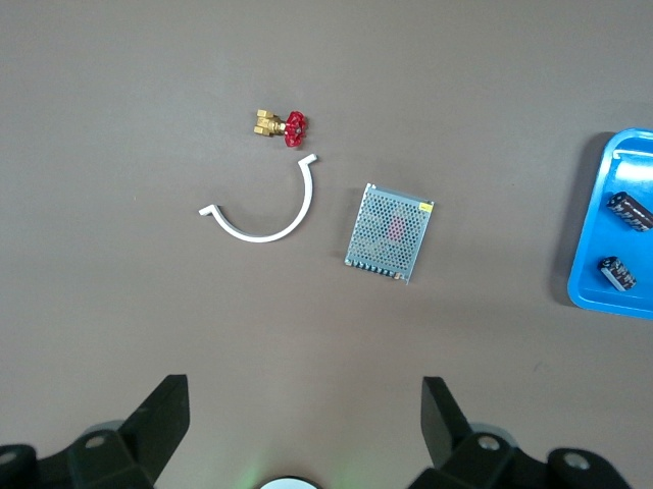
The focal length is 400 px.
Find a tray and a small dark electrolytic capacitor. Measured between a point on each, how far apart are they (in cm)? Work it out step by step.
Tray: at (626, 163), depth ≈ 57.2 cm
Small dark electrolytic capacitor: at (610, 265), depth ≈ 57.6 cm
Offset across the image ≈ 15.1 cm
Depth offset = 57.6 - 57.2 = 0.4 cm
Straight-line distance = sqrt(offset across the image^2 + depth offset^2) = sqrt(15.1^2 + 0.4^2) = 15.1 cm
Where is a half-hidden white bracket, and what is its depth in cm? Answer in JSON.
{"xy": [304, 162], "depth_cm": 58.4}
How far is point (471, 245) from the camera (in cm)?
61.0
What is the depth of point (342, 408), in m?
0.671
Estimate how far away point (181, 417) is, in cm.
14.5
